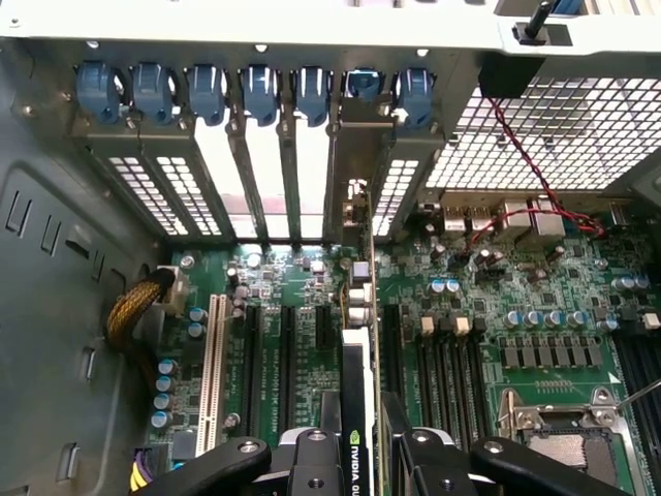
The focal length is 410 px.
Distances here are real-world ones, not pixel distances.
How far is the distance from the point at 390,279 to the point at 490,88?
0.443 feet

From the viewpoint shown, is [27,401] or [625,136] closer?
[27,401]

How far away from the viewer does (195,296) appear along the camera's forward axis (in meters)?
0.25

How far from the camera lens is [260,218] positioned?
9.18 inches

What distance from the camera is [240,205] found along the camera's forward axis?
21.9 centimetres

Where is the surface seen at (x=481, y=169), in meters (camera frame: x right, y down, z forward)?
(0.084, -0.046, 0.224)

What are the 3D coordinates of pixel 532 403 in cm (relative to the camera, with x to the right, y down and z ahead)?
(11.7, 8.7, 23.3)

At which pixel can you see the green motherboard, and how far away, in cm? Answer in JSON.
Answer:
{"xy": [496, 300], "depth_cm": 25.6}

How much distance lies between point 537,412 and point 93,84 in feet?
0.88

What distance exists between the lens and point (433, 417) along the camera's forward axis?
22.8 centimetres

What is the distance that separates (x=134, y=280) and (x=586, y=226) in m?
0.28

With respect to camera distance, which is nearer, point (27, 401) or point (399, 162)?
point (27, 401)

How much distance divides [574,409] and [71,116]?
29.2cm

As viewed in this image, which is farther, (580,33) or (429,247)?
(429,247)

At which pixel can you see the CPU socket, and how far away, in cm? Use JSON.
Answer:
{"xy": [563, 435], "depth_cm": 22.7}

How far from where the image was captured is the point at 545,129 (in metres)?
0.19

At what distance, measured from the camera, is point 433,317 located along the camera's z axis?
0.807 ft

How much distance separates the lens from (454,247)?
264mm

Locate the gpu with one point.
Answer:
[356, 357]

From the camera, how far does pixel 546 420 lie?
22.9 centimetres
